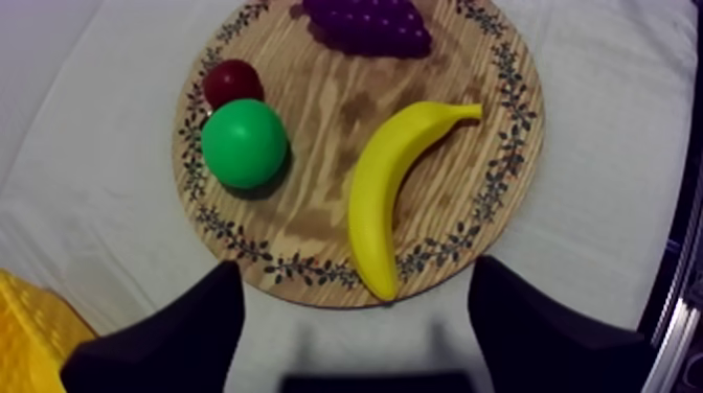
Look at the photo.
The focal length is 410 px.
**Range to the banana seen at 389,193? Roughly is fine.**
293 mm.

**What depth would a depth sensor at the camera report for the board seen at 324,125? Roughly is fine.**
350 mm.

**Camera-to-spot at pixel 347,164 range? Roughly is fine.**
335 mm.

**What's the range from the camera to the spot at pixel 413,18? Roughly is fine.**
330 mm.

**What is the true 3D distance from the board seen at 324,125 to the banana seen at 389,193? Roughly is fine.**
97 mm.

